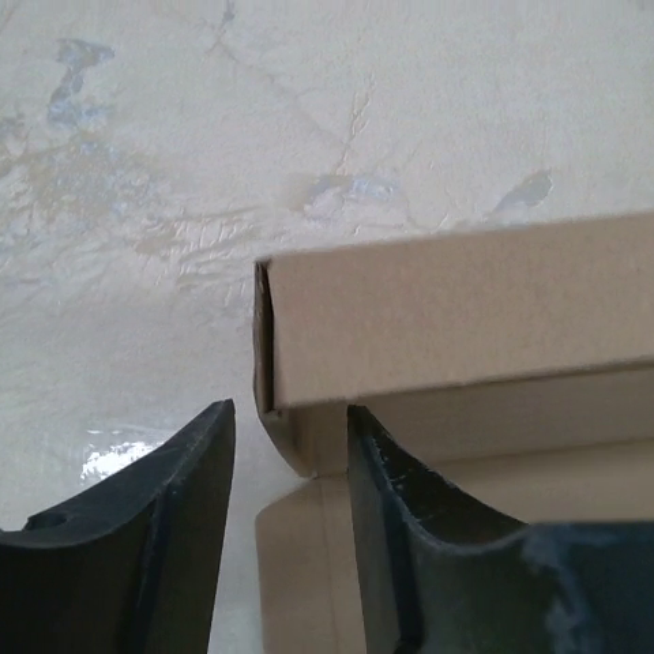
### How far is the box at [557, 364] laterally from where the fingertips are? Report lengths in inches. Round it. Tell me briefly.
Estimate: 2 inches right.

